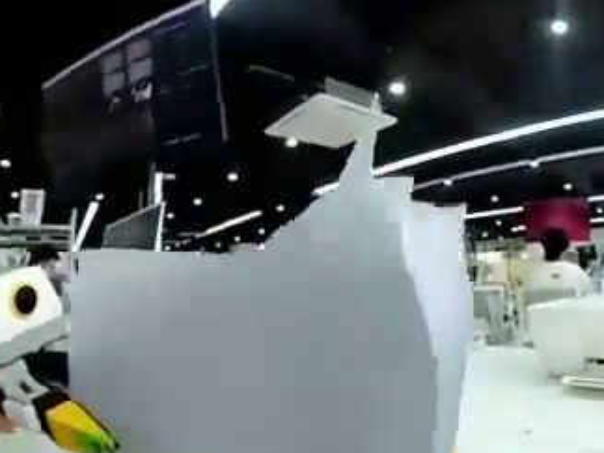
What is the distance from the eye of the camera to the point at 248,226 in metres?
6.152

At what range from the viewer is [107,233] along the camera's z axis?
3.216 ft

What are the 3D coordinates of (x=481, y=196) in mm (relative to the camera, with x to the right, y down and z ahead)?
(2849, -550, 5811)

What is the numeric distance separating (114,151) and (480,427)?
3.042ft

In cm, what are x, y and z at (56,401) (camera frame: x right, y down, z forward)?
(-15.3, 10.1, 18.9)

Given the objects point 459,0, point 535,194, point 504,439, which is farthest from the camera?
point 535,194

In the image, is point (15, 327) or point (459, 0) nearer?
point (15, 327)

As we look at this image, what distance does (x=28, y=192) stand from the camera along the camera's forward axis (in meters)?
3.934

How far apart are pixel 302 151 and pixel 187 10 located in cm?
397.9

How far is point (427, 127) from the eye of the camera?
4070 mm

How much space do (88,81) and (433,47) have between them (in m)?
2.696

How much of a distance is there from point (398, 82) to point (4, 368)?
11.696 ft

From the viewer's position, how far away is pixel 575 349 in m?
0.564

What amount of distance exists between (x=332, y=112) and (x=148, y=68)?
106.79 inches

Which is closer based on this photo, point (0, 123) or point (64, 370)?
point (64, 370)

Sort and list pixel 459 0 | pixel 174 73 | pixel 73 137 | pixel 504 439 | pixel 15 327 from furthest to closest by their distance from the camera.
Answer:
pixel 459 0 → pixel 73 137 → pixel 174 73 → pixel 504 439 → pixel 15 327

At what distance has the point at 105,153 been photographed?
876 millimetres

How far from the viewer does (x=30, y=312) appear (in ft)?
0.789

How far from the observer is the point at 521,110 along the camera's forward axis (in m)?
3.512

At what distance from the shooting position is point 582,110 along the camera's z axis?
125.72 inches

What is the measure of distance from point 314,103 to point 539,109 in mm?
2341

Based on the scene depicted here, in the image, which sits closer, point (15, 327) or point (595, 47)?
point (15, 327)

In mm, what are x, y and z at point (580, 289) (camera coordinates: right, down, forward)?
(1780, 335, 2030)
